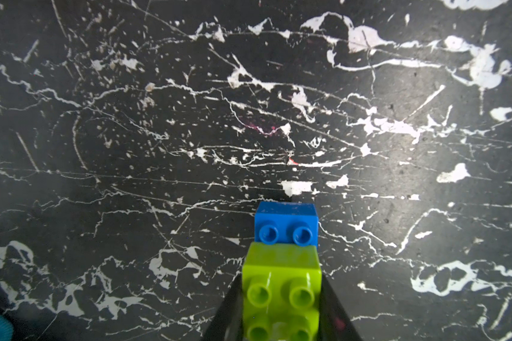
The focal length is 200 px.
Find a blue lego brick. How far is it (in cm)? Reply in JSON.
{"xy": [285, 221], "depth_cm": 9.8}
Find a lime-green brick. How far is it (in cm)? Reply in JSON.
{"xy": [281, 270], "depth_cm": 8.0}
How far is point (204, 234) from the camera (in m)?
0.14
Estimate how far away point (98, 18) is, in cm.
12.2
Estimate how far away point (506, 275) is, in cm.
13.8
